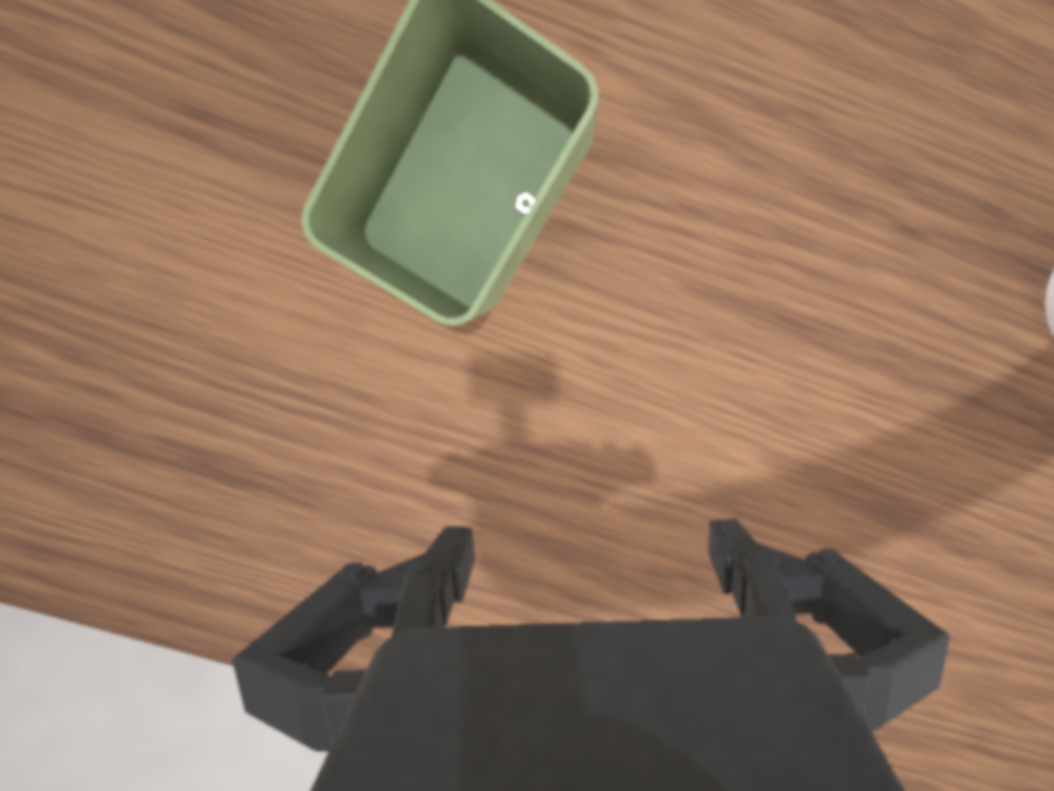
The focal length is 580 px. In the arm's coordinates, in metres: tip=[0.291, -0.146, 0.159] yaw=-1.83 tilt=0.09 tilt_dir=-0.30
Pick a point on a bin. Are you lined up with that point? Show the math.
Bin: at (452, 154)
Spot straight below the gripper: (583, 375)
Error right in the image ≈ -0.076 m
Error up in the image ≈ 0.138 m
Image right, in the arm's axes = (cos(yaw), sin(yaw)) = (cos(-1.83), sin(-1.83)) = (-0.256, -0.967)
Image up, in the arm's axes = (-sin(yaw), cos(yaw)) = (0.967, -0.256)
Move = error right * image right + error up * image up = -0.076 * (-0.256, -0.967) + 0.138 * (0.967, -0.256) = (0.153, 0.038) m
Target = tip + move = (0.291, -0.146) + (0.153, 0.038) = (0.444, -0.108) m
Length of the move = sqrt(0.153^2 + 0.038^2) = 0.158 m
Lined up (within 0.02 m)? 0.158 >= 0.02, so no
